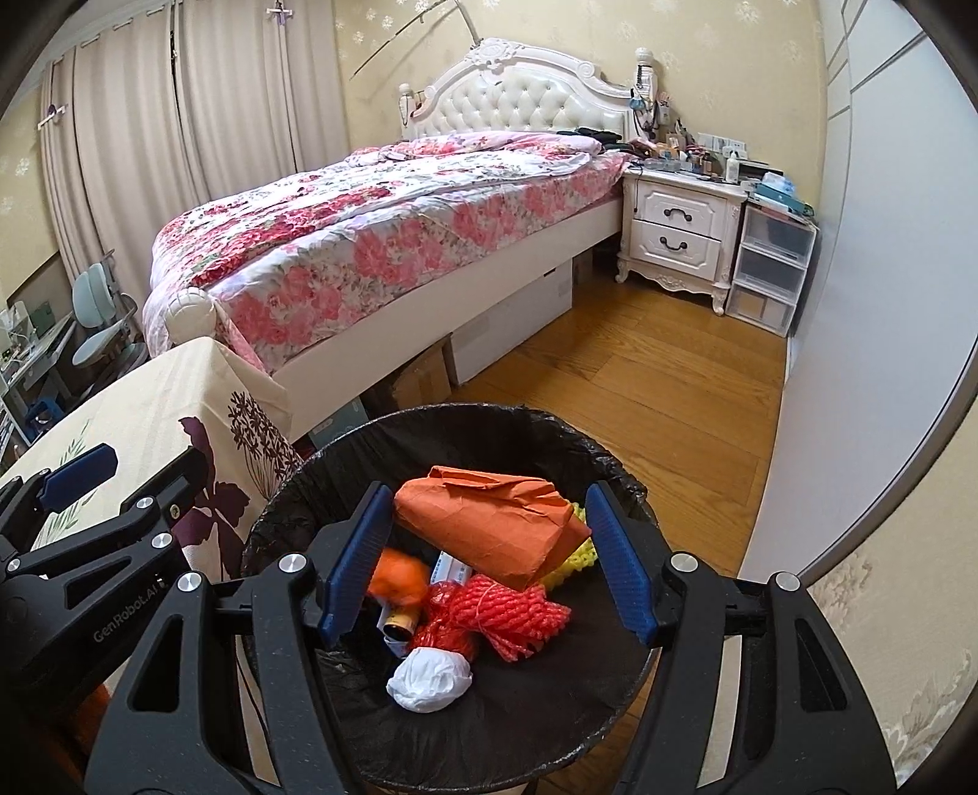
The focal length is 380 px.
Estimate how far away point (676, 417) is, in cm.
101.4
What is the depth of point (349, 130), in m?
2.48
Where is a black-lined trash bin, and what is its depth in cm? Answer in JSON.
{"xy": [293, 490], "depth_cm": 24.9}
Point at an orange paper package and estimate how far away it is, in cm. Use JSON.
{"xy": [489, 520], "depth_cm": 10.2}
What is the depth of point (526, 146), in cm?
130.2
